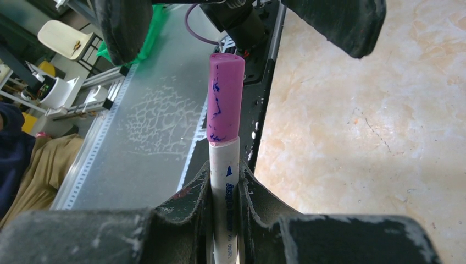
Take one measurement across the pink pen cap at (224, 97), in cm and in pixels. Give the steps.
True size ≈ 1.1 cm
Edge pixels: (208, 97), (241, 98)
Size in the image = sqrt((241 - 208)^2 + (98 - 97)^2) = 33 px
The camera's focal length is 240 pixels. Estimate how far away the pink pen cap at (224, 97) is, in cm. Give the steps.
Distance from the camera = focal length * true size / size in the image = 240 * 1.1 / 33 = 8.0 cm
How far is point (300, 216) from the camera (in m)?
0.035
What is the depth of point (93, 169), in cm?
58.4
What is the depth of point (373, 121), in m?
0.271
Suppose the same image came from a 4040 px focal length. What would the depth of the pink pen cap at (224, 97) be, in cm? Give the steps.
Distance from the camera = focal length * true size / size in the image = 4040 * 1.1 / 33 = 134.7 cm
